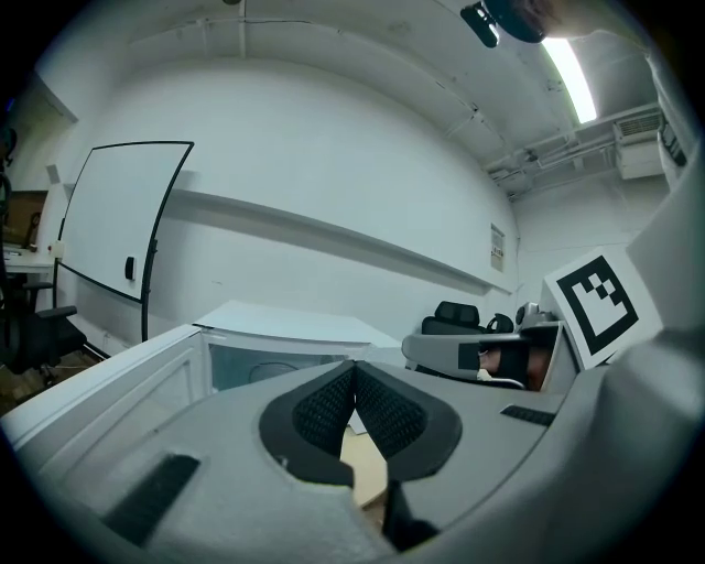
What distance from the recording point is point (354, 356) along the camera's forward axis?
0.342 meters

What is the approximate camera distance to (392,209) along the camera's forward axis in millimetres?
1107

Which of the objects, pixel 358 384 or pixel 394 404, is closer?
pixel 394 404

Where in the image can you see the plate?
(271,372)

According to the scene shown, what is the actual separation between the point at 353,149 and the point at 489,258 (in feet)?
5.933

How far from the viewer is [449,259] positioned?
131.7cm

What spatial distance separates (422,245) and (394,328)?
68.4 centimetres

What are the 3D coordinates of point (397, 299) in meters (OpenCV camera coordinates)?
(0.339, 0.146, 1.256)

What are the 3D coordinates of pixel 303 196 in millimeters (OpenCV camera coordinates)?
(-296, -498, 901)

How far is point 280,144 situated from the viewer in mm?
837

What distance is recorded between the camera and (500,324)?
36.89 inches

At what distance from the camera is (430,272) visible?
1371 mm

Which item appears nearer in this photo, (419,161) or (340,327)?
(340,327)

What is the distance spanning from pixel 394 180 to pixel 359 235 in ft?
1.757

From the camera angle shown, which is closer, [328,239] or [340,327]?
[340,327]

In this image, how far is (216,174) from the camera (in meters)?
0.719

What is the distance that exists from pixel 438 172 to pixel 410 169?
37.5cm

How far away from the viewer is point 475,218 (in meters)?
1.487
